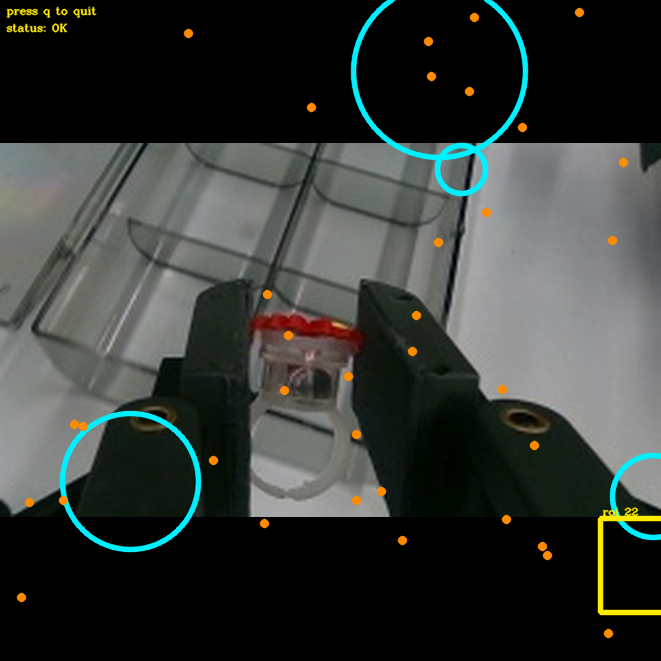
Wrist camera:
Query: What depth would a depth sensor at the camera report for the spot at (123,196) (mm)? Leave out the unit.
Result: 199
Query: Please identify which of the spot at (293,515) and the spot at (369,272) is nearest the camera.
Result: spot at (293,515)
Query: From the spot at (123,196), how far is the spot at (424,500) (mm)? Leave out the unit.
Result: 163
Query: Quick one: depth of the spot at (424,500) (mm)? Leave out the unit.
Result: 83
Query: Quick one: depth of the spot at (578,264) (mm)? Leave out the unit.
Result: 274
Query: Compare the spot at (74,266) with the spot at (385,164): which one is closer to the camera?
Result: spot at (74,266)
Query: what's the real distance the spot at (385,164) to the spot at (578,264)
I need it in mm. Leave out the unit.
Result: 99
